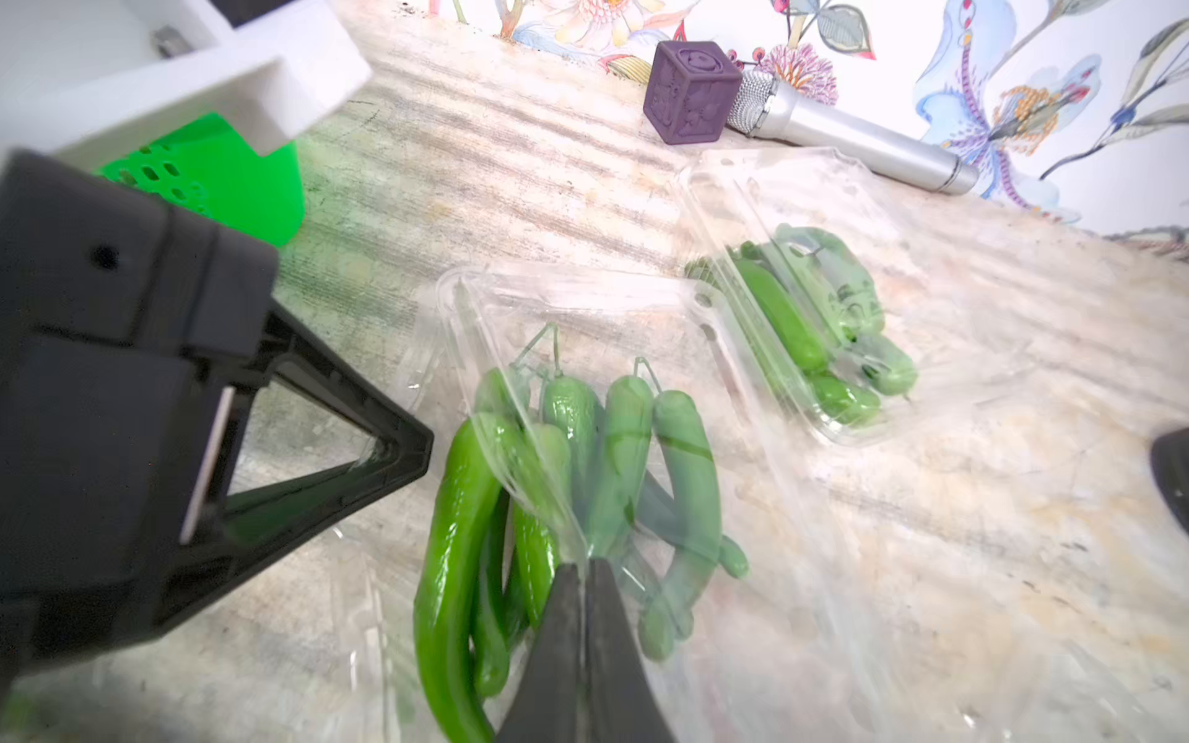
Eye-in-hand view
If someone blew on the container seen at (861, 300) from the side facing away from the middle of the photo, which way would it drift in the image, right or left?
Answer:
Left
Would panning the wrist camera slightly left bring the container seen at (861, 300) nearer the image centre?
Answer:
No
